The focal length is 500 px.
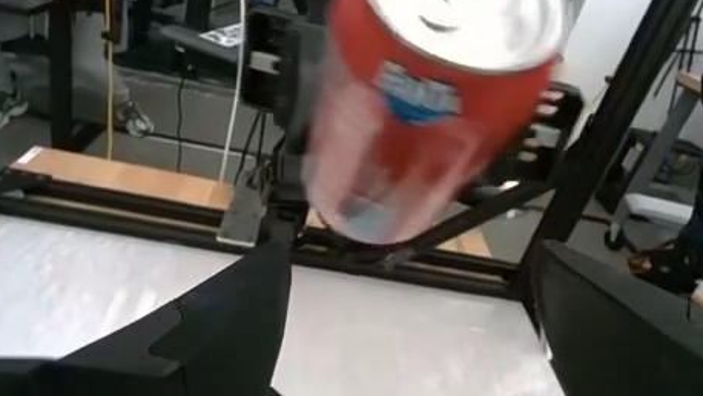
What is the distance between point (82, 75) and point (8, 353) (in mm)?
2149

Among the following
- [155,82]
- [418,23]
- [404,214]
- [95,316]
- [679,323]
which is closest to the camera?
[679,323]

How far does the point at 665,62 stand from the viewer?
552 mm

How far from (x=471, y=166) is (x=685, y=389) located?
0.297 ft

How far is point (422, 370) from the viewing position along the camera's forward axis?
1.898 ft

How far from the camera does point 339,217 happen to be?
7.35 inches

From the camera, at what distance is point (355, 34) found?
12.6 centimetres

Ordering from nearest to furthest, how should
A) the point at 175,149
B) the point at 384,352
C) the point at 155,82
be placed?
the point at 384,352 < the point at 175,149 < the point at 155,82

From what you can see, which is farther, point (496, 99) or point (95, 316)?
point (95, 316)

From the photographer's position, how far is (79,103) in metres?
2.417

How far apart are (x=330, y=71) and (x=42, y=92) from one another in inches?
116.36

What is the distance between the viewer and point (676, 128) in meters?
2.490

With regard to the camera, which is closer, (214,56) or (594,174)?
(594,174)

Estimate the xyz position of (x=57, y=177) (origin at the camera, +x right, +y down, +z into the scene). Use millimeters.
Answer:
(-408, -29, 695)

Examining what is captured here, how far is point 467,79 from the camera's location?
11.9cm

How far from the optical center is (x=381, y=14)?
0.386 feet

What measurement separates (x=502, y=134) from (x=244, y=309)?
0.292ft

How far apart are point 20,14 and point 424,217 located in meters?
1.829

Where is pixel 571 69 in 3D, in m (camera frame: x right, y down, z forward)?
(1.456, -0.846, 3.195)

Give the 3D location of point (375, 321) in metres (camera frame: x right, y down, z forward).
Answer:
(0.030, 0.153, 0.624)

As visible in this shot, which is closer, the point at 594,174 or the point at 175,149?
the point at 594,174

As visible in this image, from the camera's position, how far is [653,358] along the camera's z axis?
0.224 ft

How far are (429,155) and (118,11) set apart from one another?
2302mm
